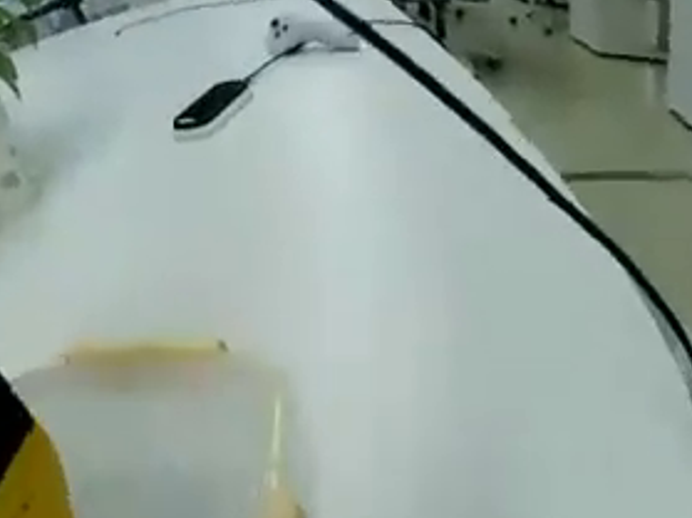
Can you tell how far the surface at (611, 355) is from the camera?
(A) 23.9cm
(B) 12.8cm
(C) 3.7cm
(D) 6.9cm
A
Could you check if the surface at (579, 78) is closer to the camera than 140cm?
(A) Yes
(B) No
B
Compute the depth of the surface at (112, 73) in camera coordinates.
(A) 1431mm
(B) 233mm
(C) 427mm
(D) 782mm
D
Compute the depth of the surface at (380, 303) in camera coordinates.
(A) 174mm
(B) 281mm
B
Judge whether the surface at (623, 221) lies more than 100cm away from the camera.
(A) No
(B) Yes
B
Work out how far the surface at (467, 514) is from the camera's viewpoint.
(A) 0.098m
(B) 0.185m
B
